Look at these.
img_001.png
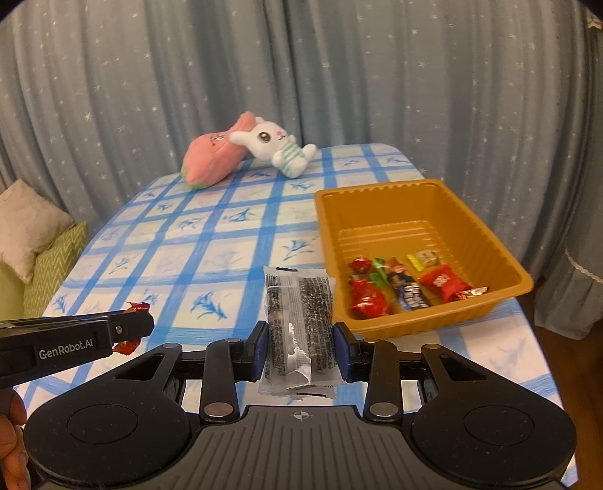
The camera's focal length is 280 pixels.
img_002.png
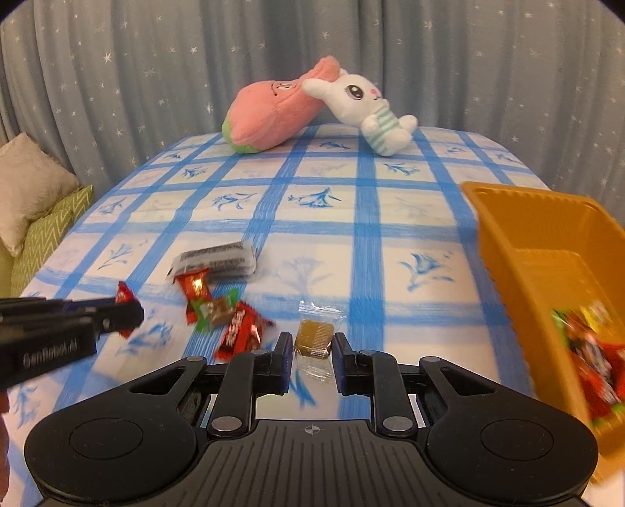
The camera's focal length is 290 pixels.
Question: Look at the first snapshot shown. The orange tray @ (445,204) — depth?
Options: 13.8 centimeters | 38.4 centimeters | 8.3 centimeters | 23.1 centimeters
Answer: 38.4 centimeters

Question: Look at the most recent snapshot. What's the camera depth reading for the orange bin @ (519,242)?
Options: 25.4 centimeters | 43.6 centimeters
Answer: 25.4 centimeters

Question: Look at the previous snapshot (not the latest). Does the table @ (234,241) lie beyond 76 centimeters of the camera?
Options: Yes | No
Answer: No

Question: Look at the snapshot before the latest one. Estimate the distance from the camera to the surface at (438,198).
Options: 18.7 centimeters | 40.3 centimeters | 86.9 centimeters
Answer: 40.3 centimeters

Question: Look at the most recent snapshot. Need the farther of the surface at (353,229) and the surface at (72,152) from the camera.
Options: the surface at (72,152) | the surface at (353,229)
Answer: the surface at (72,152)

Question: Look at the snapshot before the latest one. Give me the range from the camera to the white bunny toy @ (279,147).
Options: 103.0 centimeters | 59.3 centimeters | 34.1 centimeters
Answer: 59.3 centimeters

